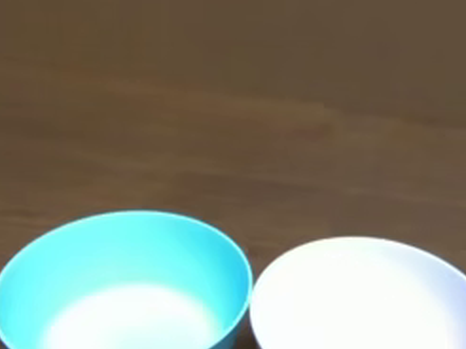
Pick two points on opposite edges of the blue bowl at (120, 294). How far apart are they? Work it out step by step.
True span ≈ 11.8 cm
Edges: (1, 338), (247, 261)
Span in pixels = √((247 − 1)² + (338 − 261)²) = 258 px
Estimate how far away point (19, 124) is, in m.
0.52
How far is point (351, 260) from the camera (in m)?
0.35
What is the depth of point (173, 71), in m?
0.62
